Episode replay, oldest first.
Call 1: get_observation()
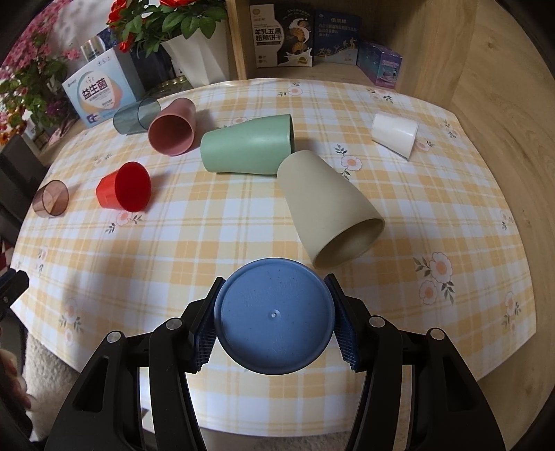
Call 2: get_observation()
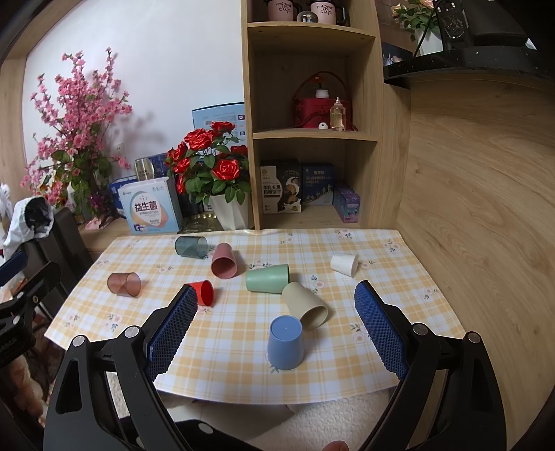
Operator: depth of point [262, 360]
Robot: ~37.0 cm.
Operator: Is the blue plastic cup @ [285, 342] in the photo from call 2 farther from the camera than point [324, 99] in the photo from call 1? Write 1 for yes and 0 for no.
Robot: 0
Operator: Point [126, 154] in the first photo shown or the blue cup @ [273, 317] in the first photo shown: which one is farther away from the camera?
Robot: Point [126, 154] in the first photo shown.
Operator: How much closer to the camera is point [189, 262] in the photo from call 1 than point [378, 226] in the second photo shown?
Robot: 55.8 cm.
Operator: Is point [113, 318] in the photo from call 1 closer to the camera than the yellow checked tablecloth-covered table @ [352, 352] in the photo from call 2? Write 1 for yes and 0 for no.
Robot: 1
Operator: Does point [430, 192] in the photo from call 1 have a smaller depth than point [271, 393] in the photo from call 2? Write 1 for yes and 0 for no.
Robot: 1
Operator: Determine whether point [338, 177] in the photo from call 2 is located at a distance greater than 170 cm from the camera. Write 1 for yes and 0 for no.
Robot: 0
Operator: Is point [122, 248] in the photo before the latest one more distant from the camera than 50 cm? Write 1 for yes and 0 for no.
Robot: 0
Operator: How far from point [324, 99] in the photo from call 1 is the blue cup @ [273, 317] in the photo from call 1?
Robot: ~41.4 cm.
